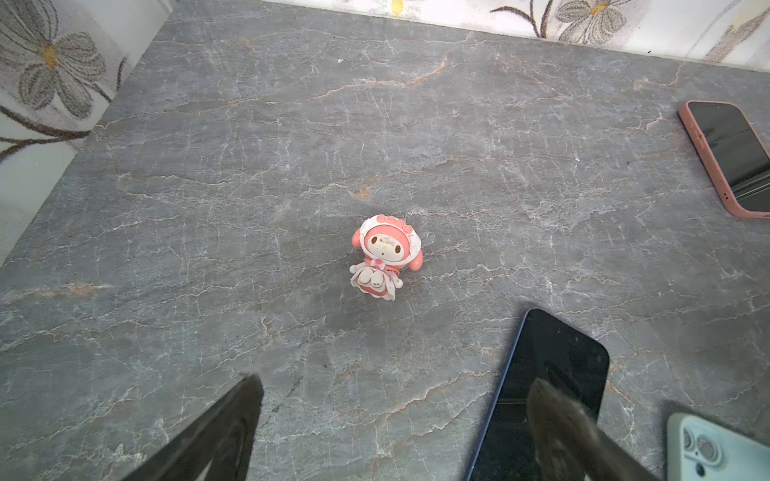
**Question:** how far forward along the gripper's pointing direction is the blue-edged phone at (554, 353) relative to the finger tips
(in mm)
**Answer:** Still 90 mm.

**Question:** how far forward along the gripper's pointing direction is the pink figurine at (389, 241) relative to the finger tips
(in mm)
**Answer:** Still 123 mm.

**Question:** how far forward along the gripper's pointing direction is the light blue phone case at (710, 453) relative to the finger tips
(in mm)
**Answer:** Still 48 mm.

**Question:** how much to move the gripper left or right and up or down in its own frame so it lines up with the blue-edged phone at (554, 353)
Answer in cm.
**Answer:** To center the blue-edged phone at (554, 353) on the tool axis, the gripper moves 13.0 cm to the right and 8.5 cm down.

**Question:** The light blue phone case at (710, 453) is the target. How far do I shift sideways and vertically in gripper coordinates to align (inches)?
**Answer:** In the gripper's frame, pointing the fingers straight at the light blue phone case at (710, 453) calls for a shift of 9.4 in to the right and 5.5 in down.

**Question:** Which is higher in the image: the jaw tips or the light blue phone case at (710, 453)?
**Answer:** The jaw tips are higher in the image.

